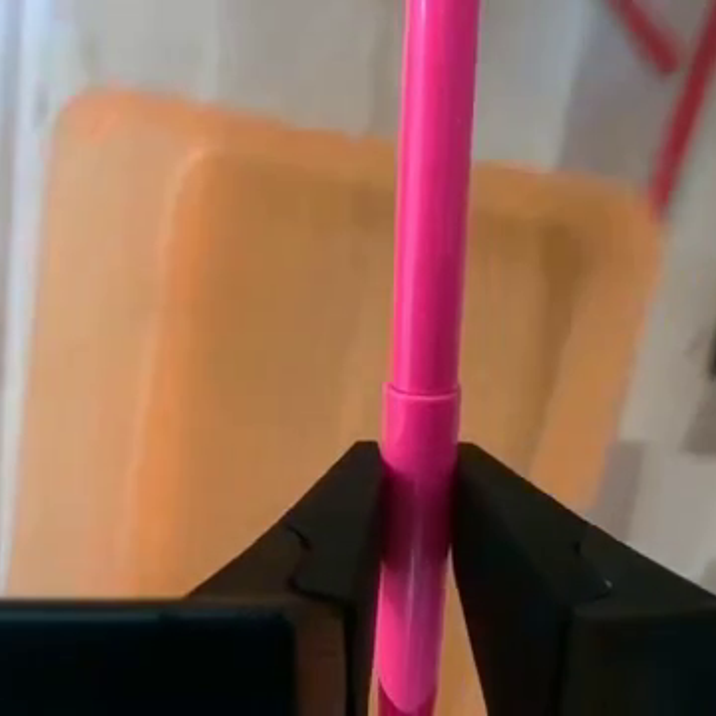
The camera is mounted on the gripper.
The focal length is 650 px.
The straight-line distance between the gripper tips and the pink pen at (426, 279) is 3.8 centimetres.
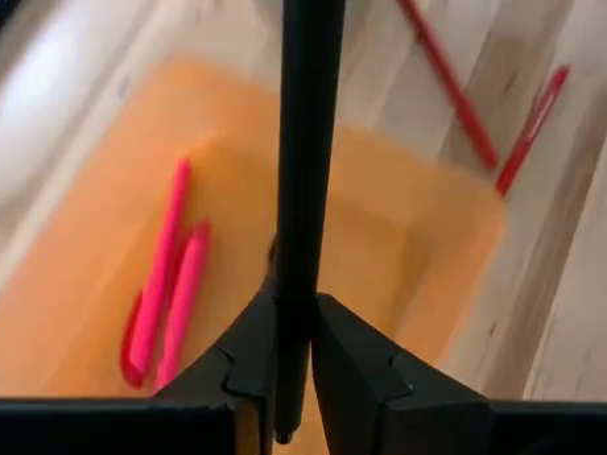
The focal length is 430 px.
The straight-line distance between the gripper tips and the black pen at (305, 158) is 4.6 centimetres.
